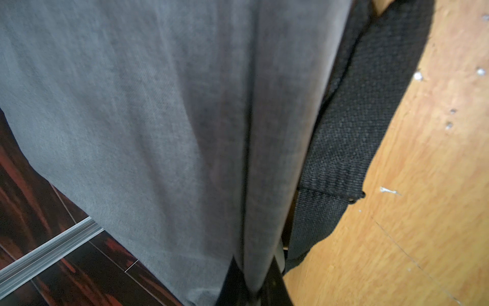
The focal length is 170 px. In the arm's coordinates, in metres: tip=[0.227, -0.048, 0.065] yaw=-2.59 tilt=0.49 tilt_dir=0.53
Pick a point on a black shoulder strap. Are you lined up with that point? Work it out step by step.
Black shoulder strap: at (357, 119)
Where the gripper would land: (279, 191)
Gap right in the image: about 0.037 m
Gap up in the image: about 0.068 m
Image right, in the arm's axes = (cos(yaw), sin(yaw)) = (cos(-2.59), sin(-2.59)) = (-0.852, -0.524)
Image up, in the arm's axes = (-sin(yaw), cos(yaw)) = (0.524, -0.852)
Move = gap right * image right + gap up * image up = 0.037 * (-0.852, -0.524) + 0.068 * (0.524, -0.852) = (0.004, -0.077) m
Target = tip + move = (0.227, -0.048) + (0.004, -0.077) = (0.231, -0.125) m
Distance to move = sqrt(0.004^2 + (-0.077)^2) = 0.077 m
Lined up (within 0.02 m)? 0.077 >= 0.02, so no
